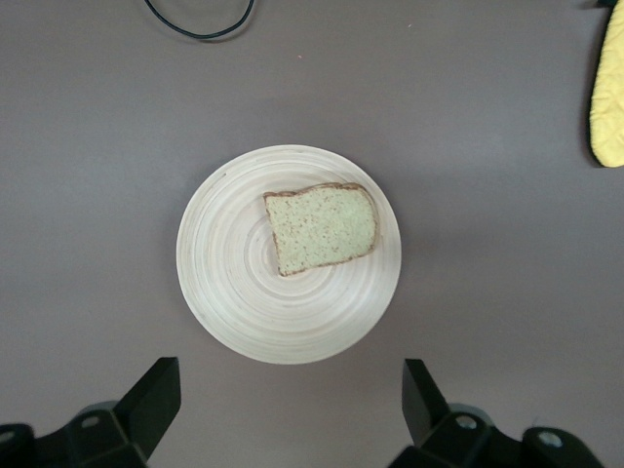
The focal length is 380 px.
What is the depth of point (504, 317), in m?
0.589
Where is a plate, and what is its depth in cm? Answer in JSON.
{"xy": [302, 317], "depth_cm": 54.9}
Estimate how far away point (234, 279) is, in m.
0.533
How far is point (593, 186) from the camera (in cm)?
56.9
